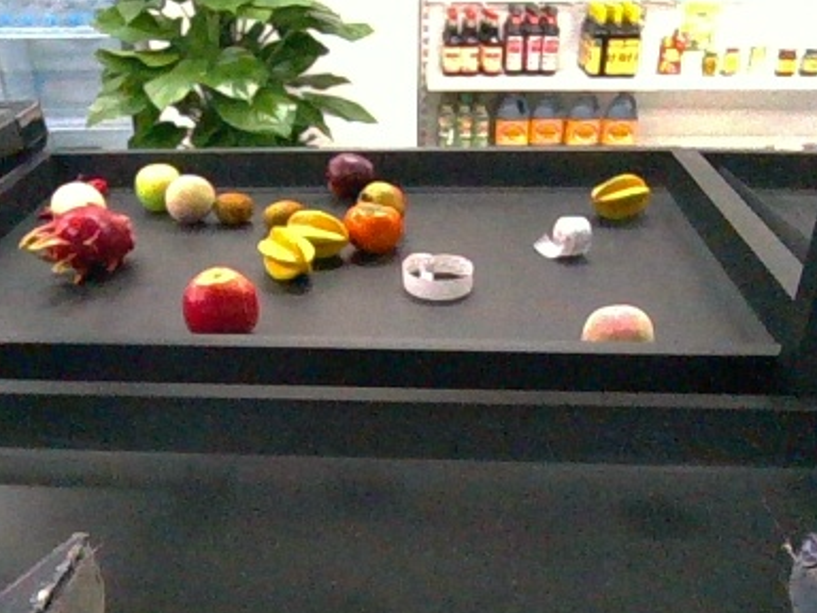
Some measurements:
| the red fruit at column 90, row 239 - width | 11.0 centimeters |
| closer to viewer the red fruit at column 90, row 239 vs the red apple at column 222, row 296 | The red apple |
